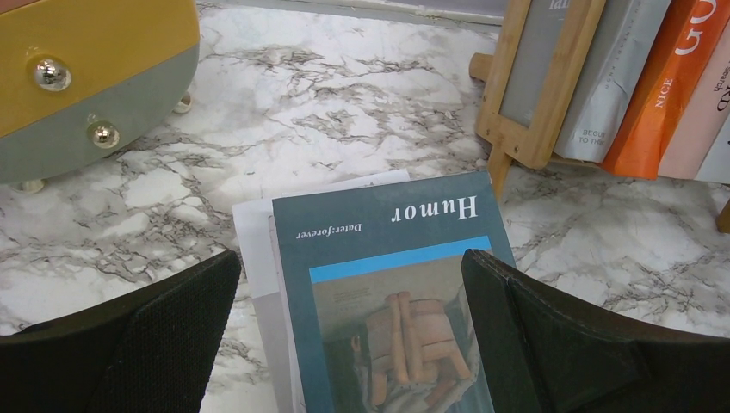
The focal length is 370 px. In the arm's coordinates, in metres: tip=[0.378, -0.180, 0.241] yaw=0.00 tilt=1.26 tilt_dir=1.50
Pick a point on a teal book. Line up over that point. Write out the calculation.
Teal book: at (376, 241)
Going straight down, the gripper lands at: (323, 297)
Gap right in the image ~ 0.037 m
Gap up in the image ~ 0.041 m
Image right, in the arm's axes = (cos(yaw), sin(yaw)) = (cos(0.00), sin(0.00)) = (1.000, 0.000)
Image up, in the arm's axes = (-sin(yaw), cos(yaw)) = (0.000, 1.000)
Move = gap right * image right + gap up * image up = 0.037 * (1.000, 0.000) + 0.041 * (0.000, 1.000) = (0.037, 0.041) m
Goal = tip + move = (0.378, -0.180) + (0.037, 0.041) = (0.415, -0.139) m
Distance to move = sqrt(0.037**2 + 0.041**2) = 0.055 m
Lined up to begin with (within 0.02 m)? 0.055 >= 0.02, so no
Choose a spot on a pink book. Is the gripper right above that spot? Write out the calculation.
Pink book: at (706, 112)
Going straight down, the gripper lands at: (323, 297)
Gap right in the image ~ 0.295 m
Gap up in the image ~ 0.143 m
Image right, in the arm's axes = (cos(yaw), sin(yaw)) = (cos(0.00), sin(0.00)) = (1.000, 0.000)
Image up, in the arm's axes = (-sin(yaw), cos(yaw)) = (0.000, 1.000)
Move = gap right * image right + gap up * image up = 0.295 * (1.000, 0.000) + 0.143 * (0.000, 1.000) = (0.295, 0.143) m
Goal = tip + move = (0.378, -0.180) + (0.295, 0.143) = (0.673, -0.037) m
Distance to move = sqrt(0.295**2 + 0.143**2) = 0.328 m
Lined up (within 0.02 m)? 0.328 >= 0.02, so no
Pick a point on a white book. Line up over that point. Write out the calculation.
White book: at (629, 21)
Going straight down, the gripper lands at: (323, 297)
Gap right in the image ~ 0.208 m
Gap up in the image ~ 0.190 m
Image right, in the arm's axes = (cos(yaw), sin(yaw)) = (cos(0.00), sin(0.00)) = (1.000, 0.000)
Image up, in the arm's axes = (-sin(yaw), cos(yaw)) = (0.000, 1.000)
Move = gap right * image right + gap up * image up = 0.208 * (1.000, 0.000) + 0.190 * (0.000, 1.000) = (0.208, 0.190) m
Goal = tip + move = (0.378, -0.180) + (0.208, 0.190) = (0.586, 0.010) m
Distance to move = sqrt(0.208**2 + 0.190**2) = 0.282 m
Lined up to begin with (within 0.02 m)? 0.282 >= 0.02, so no
